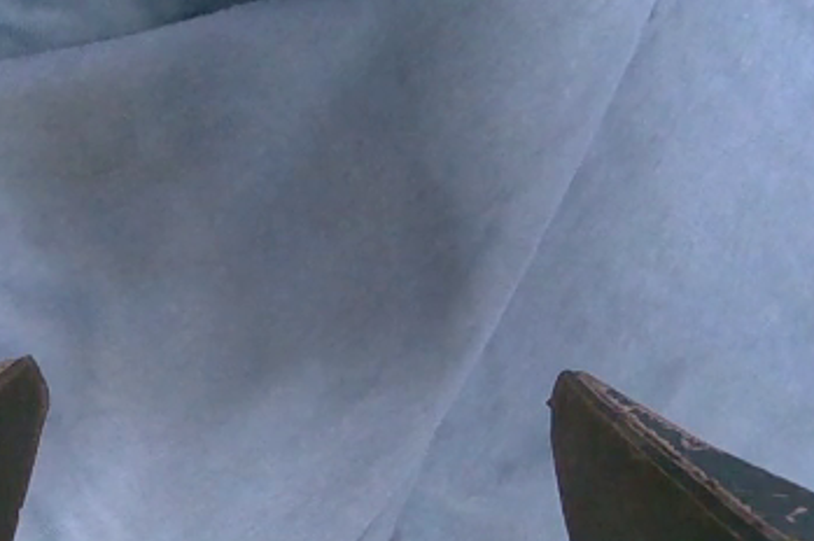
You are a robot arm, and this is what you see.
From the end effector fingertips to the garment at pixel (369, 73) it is 3.1 inches.
